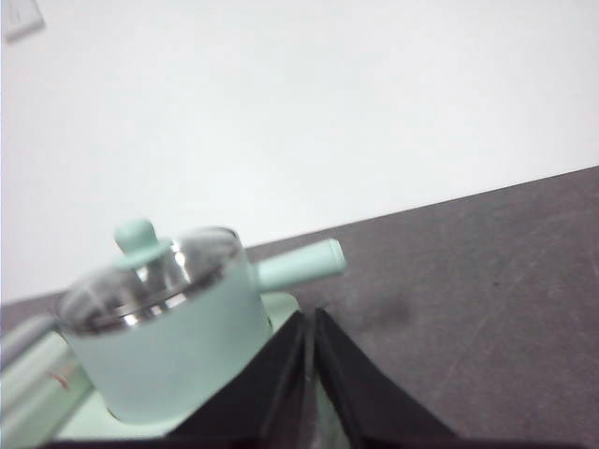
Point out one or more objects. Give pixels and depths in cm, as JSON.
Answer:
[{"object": "pot", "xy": [163, 341], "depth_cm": 30.3}]

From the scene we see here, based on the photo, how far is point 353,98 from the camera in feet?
2.27

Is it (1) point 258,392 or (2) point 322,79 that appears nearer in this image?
(1) point 258,392

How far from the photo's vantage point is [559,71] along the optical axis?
631mm

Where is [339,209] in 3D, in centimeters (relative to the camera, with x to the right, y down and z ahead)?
(5.9, -2.6, 76.6)

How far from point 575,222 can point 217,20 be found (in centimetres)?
59.7

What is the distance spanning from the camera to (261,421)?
0.229ft

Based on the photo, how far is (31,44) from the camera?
0.74 metres

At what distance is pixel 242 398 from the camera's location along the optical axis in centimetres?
7.7

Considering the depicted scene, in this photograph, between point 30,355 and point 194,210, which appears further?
point 194,210

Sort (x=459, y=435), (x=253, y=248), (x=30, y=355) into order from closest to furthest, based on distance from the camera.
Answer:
(x=459, y=435), (x=30, y=355), (x=253, y=248)

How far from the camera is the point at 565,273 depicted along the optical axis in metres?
0.43

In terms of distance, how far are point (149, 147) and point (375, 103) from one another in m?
0.42

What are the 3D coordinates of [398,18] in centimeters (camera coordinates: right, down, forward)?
(13.8, -31.0, 64.1)

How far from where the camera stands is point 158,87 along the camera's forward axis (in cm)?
73.7

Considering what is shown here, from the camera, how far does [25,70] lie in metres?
0.77

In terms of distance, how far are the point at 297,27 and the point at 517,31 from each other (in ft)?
1.08

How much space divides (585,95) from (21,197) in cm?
103.8
